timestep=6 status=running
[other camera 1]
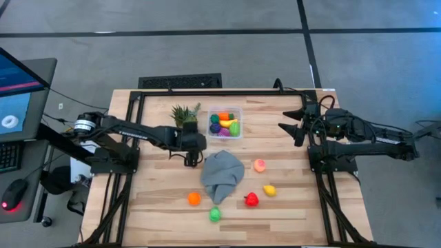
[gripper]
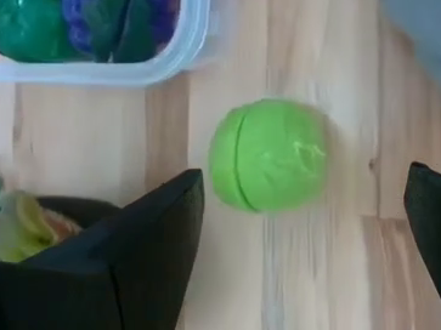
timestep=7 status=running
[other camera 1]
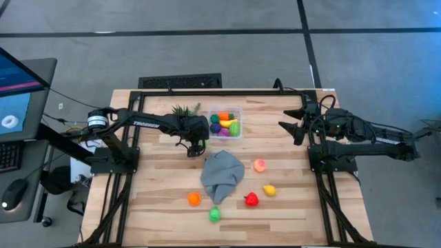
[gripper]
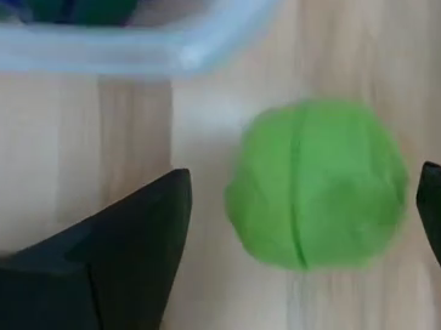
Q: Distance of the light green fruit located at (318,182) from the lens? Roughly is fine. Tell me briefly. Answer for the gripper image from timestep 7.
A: Close to 98 mm.
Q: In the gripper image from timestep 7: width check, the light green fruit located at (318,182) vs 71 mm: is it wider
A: no
